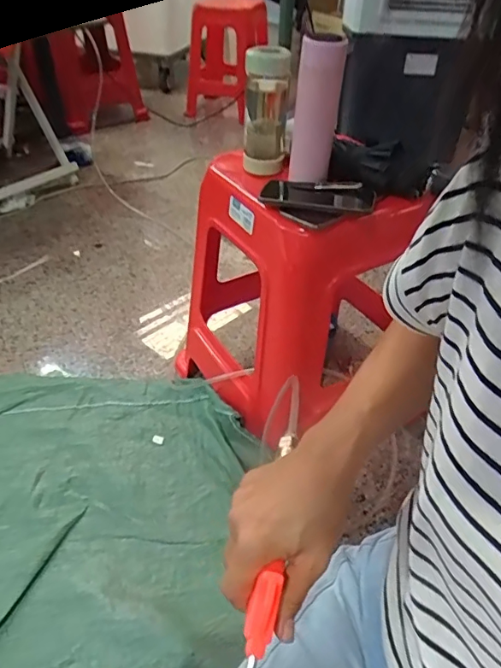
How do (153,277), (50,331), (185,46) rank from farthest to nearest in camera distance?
(185,46)
(153,277)
(50,331)

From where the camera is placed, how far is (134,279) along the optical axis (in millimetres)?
1317

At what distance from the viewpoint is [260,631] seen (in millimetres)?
327

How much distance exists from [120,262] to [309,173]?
837 mm

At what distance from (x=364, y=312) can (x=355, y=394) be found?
83.5 cm

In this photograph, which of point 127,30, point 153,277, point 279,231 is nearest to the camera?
point 279,231

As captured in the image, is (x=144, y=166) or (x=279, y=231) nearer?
(x=279, y=231)

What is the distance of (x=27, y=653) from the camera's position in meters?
0.712

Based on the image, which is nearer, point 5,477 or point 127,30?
point 5,477

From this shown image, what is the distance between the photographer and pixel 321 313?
74.7 centimetres

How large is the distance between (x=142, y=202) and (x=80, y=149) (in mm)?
271

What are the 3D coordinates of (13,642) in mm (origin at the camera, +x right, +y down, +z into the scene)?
(-338, 441, 724)

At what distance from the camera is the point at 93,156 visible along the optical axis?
165.7 centimetres

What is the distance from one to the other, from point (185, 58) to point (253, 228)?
159.5cm

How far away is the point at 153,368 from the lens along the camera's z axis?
1.138m

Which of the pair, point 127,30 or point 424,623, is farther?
point 127,30

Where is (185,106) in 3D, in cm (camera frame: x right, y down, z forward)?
(-26.2, -92.5, 205.8)

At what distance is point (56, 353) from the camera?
114.3 centimetres

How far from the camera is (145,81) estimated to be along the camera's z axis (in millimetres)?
2007

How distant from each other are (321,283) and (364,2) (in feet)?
3.497

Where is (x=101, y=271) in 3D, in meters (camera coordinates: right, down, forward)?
(-0.408, -0.172, 1.388)

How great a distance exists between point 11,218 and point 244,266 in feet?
2.362

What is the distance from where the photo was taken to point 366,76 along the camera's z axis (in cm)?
143.4
